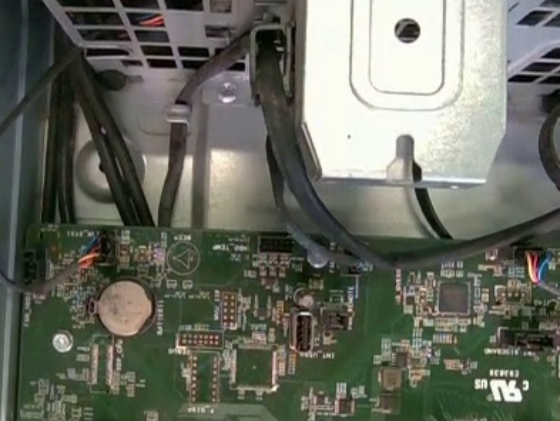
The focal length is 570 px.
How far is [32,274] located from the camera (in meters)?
0.197

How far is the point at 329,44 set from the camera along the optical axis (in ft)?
0.450

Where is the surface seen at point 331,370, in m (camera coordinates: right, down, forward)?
(0.019, 0.060, 0.211)

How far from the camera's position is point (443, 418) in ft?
0.698

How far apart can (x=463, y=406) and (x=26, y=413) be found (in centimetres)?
16.4

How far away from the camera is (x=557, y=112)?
213 mm

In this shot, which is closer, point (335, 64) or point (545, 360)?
point (335, 64)

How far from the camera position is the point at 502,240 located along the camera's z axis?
8.28 inches

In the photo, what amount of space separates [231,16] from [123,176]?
0.081 meters

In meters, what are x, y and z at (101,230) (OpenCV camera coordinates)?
(-0.062, 0.007, 0.193)

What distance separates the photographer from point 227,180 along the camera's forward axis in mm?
229

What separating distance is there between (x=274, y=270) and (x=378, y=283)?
0.129 ft

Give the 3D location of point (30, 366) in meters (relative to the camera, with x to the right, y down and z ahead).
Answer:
(-0.093, 0.058, 0.202)

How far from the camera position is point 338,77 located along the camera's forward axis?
0.448 ft

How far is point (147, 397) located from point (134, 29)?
0.130 m

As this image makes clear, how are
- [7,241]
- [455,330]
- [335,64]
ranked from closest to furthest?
[335,64] → [7,241] → [455,330]

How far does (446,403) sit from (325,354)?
0.160 feet

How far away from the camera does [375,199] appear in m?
0.233

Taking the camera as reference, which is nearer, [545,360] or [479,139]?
[479,139]

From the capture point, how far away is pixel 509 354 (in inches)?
8.55

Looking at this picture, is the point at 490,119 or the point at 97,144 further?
the point at 97,144

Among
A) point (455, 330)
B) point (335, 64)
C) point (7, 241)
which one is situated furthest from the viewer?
point (455, 330)
